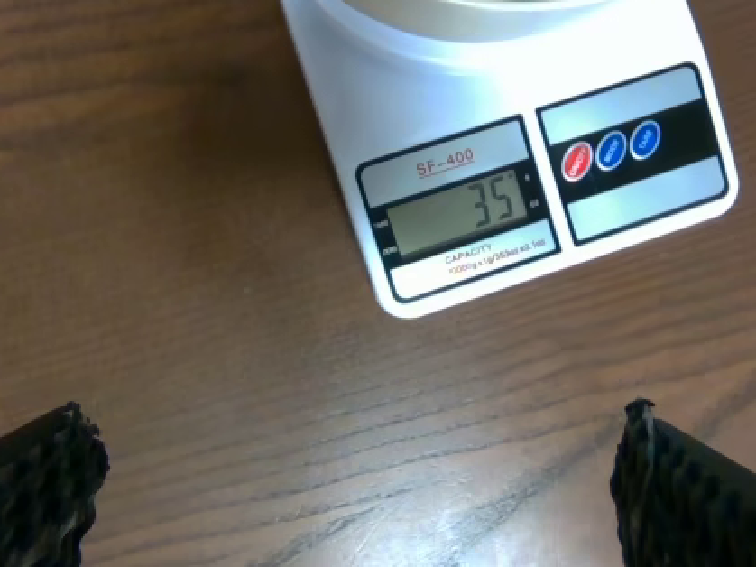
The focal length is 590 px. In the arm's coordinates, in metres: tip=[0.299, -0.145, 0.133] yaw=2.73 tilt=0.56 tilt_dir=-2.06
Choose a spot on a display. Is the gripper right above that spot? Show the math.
Display: pixel (477, 206)
Going straight down, the gripper lands at: (343, 363)
Error right in the image ~ 0.050 m
Error up in the image ~ 0.061 m
Image right, in the arm's axes = (cos(yaw), sin(yaw)) = (cos(2.73), sin(2.73)) = (-0.916, 0.400)
Image up, in the arm's axes = (-sin(yaw), cos(yaw)) = (-0.400, -0.916)
Move = error right * image right + error up * image up = 0.050 * (-0.916, 0.400) + 0.061 * (-0.400, -0.916) = (-0.070, -0.036) m
Goal = tip + move = (0.299, -0.145) + (-0.070, -0.036) = (0.229, -0.181) m
Length of the move = sqrt((-0.070)**2 + (-0.036)**2) = 0.079 m
Lined up (within 0.02 m)? 0.079 >= 0.02, so no
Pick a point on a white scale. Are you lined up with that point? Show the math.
White scale: pixel (533, 152)
Going straight down, the gripper lands at: (343, 363)
Error right in the image ~ 0.071 m
Error up in the image ~ 0.082 m
Image right, in the arm's axes = (cos(yaw), sin(yaw)) = (cos(2.73), sin(2.73)) = (-0.916, 0.400)
Image up, in the arm's axes = (-sin(yaw), cos(yaw)) = (-0.400, -0.916)
Move = error right * image right + error up * image up = 0.071 * (-0.916, 0.400) + 0.082 * (-0.400, -0.916) = (-0.098, -0.047) m
Goal = tip + move = (0.299, -0.145) + (-0.098, -0.047) = (0.201, -0.192) m
Length of the move = sqrt((-0.098)**2 + (-0.047)**2) = 0.109 m
Lined up (within 0.02 m)? 0.109 >= 0.02, so no
